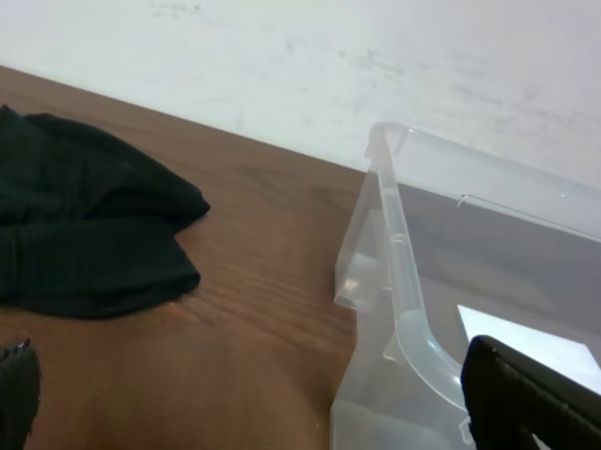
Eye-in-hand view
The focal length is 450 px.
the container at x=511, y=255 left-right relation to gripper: right
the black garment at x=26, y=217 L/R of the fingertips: left
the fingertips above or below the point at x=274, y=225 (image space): below
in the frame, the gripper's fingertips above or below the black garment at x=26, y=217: below
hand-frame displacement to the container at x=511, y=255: 0.241 meters to the right, 0.143 meters down and 0.265 meters forward
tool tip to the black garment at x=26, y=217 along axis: 0.181 meters
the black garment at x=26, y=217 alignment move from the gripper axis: 0.138 meters to the left and 0.061 meters down
